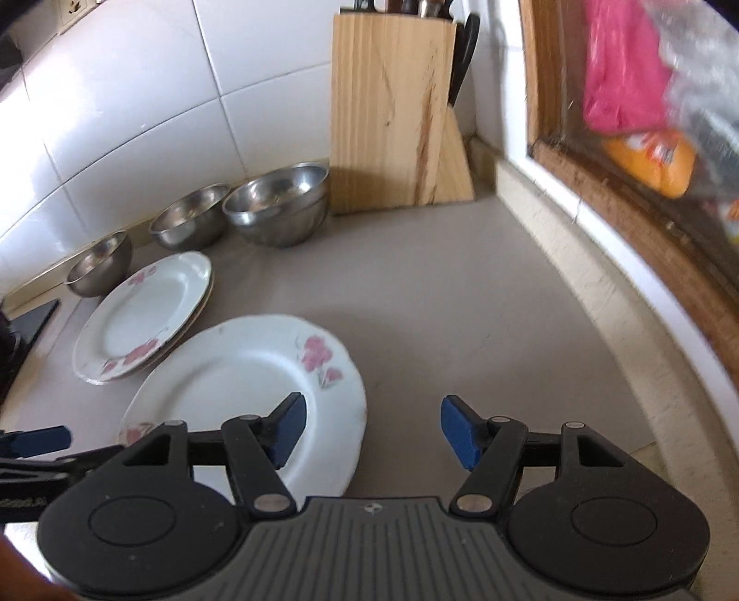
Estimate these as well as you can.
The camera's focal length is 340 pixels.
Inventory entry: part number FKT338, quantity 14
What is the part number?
FKT338
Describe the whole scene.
A grey kitchen counter meets a white tiled wall, with white plates decorated with pink flowers on the left and metal bowls behind them. A wooden knife block stands at the back, and colourful plastic bags are behind a wooden frame on the right. A black gripper with blue pads reaches in from the bottom.
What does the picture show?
A black gripper is over a kitchen counter with flowered plates, metal bowls and a wooden knife block.
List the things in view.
White flowered plates, metal bowls, a wooden knife block, plastic bags and a black gripper with blue pads.
farther from camera: the single flowered plate at pixel column 240, row 393 or the wooden knife block at pixel column 388, row 107? Reply in plain English.
Comparing the wooden knife block at pixel column 388, row 107 and the single flowered plate at pixel column 240, row 393, the more distant object is the wooden knife block.
